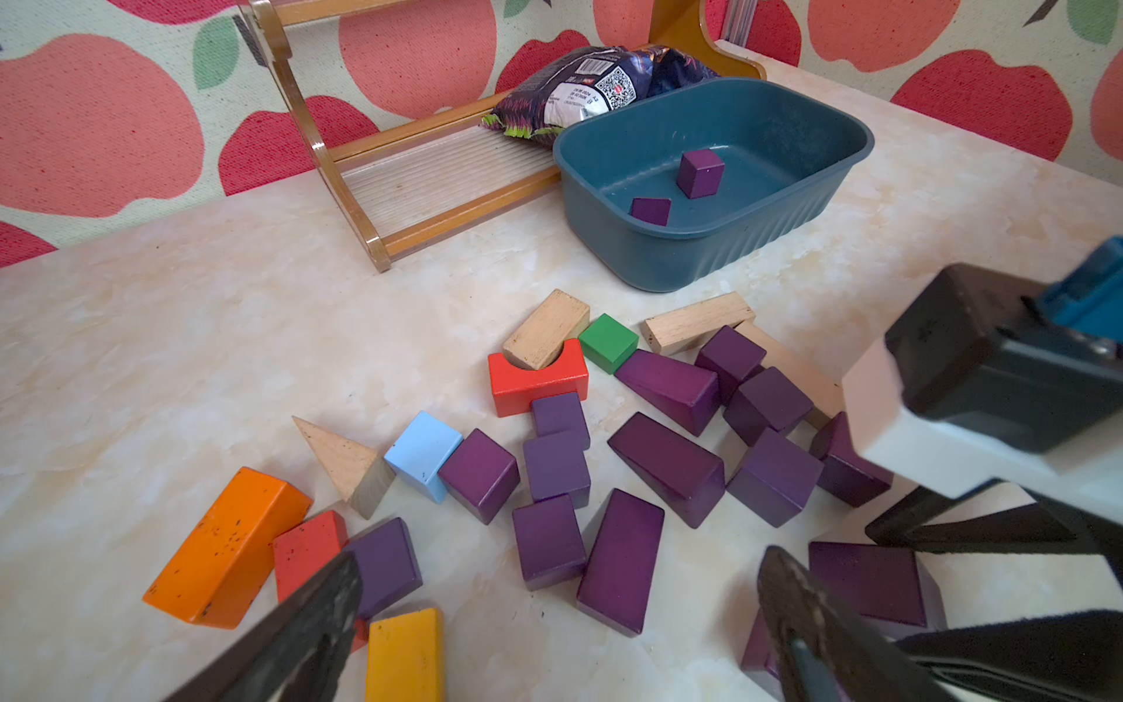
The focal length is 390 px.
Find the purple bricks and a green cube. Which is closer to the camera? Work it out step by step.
Purple bricks: at (668, 468), depth ≈ 20.9 cm
Green cube: at (607, 343), depth ≈ 26.1 cm
Depths: 20.9 < 26.1
Closer to the camera: purple bricks
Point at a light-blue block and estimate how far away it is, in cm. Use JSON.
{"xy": [423, 452], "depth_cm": 20.4}
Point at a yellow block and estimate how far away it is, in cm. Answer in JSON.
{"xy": [404, 657], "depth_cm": 16.4}
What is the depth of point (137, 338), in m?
0.294
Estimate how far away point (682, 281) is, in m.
0.292
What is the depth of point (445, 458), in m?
0.203
